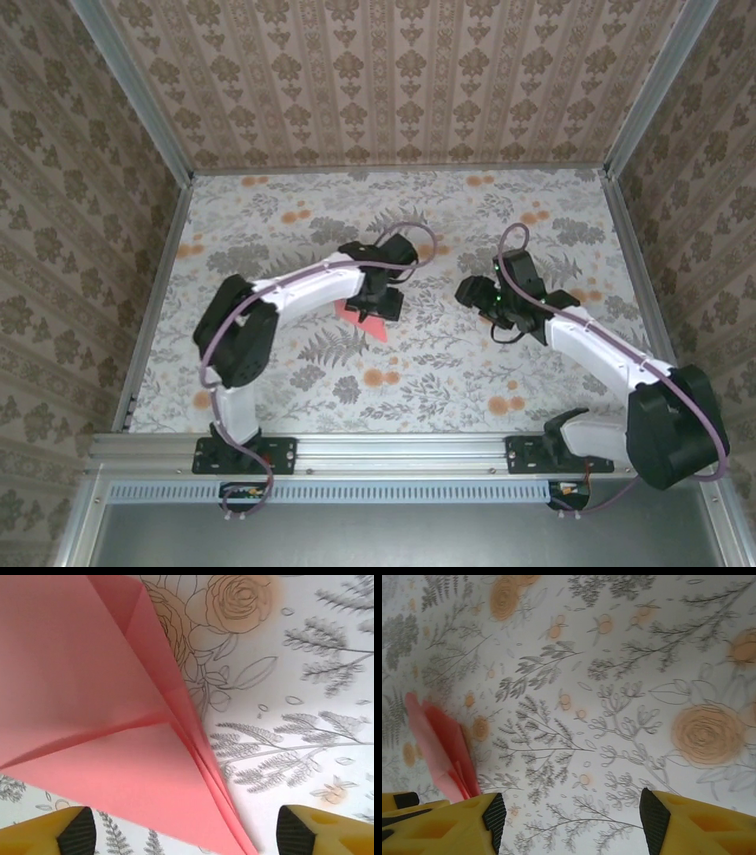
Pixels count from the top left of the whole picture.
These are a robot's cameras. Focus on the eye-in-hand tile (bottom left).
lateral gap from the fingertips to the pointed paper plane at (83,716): Left by 4.4 cm
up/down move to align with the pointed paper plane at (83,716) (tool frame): Up by 1.1 cm
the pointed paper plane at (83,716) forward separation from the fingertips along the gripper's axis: 4.9 cm
